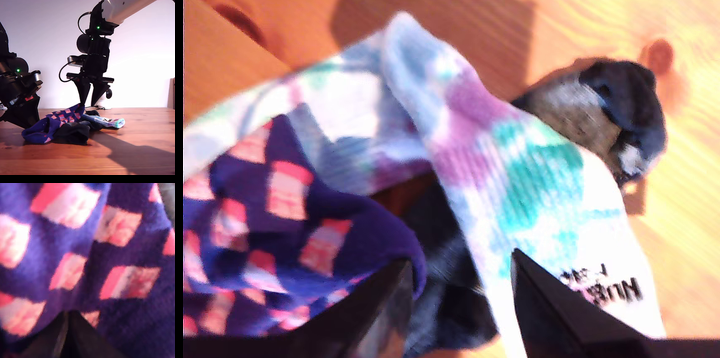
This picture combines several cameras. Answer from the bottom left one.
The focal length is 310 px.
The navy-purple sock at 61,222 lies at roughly 4.3 inches from the camera.
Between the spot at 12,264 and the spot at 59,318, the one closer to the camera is the spot at 12,264.
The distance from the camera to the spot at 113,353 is 3.8 inches.
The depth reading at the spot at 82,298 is 5.0 inches.
